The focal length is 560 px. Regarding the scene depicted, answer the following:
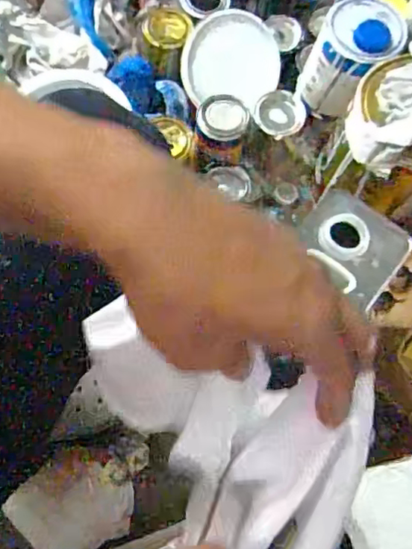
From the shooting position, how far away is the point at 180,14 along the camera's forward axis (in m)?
0.832

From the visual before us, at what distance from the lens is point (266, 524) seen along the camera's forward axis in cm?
36.7

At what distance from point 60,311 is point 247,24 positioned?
0.566 metres

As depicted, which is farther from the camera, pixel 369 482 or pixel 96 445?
pixel 96 445

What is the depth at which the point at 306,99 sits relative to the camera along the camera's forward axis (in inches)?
32.70

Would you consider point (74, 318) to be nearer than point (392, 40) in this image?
Yes

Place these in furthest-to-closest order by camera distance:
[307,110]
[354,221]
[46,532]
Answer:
[307,110] → [46,532] → [354,221]

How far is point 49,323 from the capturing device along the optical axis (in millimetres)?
463

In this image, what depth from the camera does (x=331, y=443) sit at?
33.3cm

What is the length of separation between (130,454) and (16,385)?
311 millimetres

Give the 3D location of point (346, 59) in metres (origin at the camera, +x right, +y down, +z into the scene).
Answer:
(0.175, -0.273, 0.734)

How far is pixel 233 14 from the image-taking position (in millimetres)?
809

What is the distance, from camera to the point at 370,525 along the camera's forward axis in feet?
2.027

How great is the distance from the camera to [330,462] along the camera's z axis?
33.9 cm

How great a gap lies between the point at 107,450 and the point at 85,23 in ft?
2.143

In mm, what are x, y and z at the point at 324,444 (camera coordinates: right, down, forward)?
(67, 99, 336)

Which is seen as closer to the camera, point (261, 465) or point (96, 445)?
point (261, 465)

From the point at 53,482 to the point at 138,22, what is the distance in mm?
668

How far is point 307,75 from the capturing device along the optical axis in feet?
2.637

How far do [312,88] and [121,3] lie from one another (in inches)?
12.29

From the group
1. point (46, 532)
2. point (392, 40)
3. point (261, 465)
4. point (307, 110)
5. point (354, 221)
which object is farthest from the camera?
point (307, 110)

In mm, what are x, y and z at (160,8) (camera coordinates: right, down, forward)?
(-71, -406, 849)

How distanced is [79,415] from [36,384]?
26.3 cm
